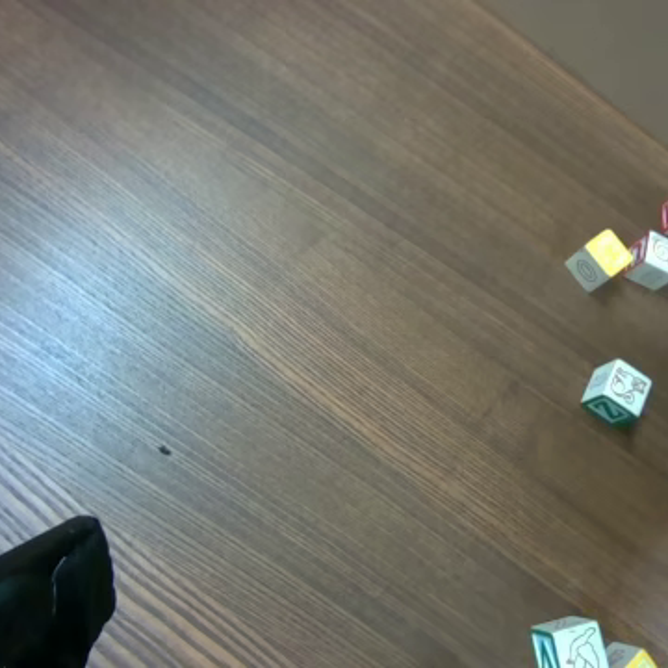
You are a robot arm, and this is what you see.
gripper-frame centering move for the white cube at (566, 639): Right 9.1 centimetres; down 22.9 centimetres
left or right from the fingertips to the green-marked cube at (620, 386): Right
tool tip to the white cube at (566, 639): 29.2 centimetres
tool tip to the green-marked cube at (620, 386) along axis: 27.7 centimetres
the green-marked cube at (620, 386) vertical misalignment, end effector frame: Down 13.6 centimetres
